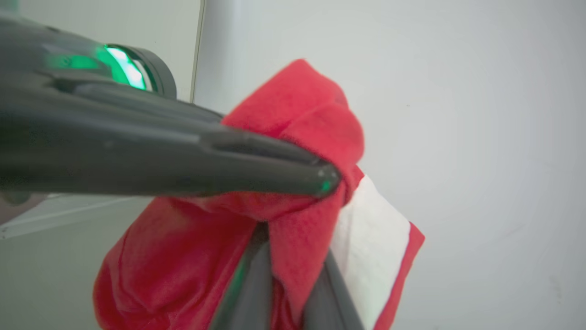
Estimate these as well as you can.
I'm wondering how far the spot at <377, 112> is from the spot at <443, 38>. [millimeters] My estimate is 167mm.
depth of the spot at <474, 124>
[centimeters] 39.2cm from the camera.
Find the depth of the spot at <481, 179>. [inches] 15.8in or so.
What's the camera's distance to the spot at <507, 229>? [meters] 0.390m or so.
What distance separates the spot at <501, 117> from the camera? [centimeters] Somewhere near 37.0cm.
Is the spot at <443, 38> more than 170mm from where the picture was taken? Yes
